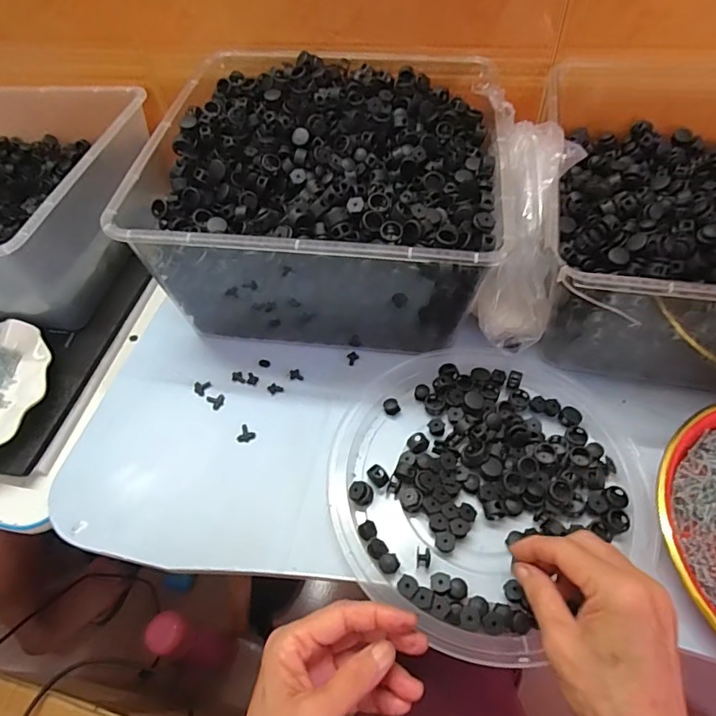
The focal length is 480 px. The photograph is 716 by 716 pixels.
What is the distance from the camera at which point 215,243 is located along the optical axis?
1.128 feet

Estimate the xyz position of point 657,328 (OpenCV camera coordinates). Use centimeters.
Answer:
(23.2, -2.3, 37.6)

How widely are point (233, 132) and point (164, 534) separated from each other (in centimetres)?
36.2

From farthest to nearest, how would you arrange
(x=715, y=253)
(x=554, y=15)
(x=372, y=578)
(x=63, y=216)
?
(x=63, y=216)
(x=554, y=15)
(x=715, y=253)
(x=372, y=578)

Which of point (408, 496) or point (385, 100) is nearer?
point (408, 496)

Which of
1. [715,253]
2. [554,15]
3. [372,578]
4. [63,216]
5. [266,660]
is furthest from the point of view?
[63,216]

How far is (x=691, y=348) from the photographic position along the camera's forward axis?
376 millimetres

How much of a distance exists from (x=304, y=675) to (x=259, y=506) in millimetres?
135

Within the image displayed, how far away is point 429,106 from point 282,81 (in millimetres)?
145

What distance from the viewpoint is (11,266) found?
526 millimetres

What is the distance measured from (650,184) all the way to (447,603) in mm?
399

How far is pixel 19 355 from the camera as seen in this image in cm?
52.5

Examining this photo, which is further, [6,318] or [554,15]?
[6,318]

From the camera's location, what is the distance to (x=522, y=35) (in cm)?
47.1

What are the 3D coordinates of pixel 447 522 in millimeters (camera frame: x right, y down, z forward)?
(65, 120, 353)

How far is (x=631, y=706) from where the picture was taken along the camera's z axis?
230 mm

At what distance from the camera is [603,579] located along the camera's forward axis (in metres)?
0.255

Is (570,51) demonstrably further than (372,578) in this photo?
Yes

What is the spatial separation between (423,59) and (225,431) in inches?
16.72

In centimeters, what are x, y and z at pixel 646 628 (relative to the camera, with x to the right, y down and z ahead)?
(14.3, 13.4, 24.0)

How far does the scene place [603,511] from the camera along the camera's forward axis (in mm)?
350

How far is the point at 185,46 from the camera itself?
56.6 cm

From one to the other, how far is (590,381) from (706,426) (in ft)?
0.294
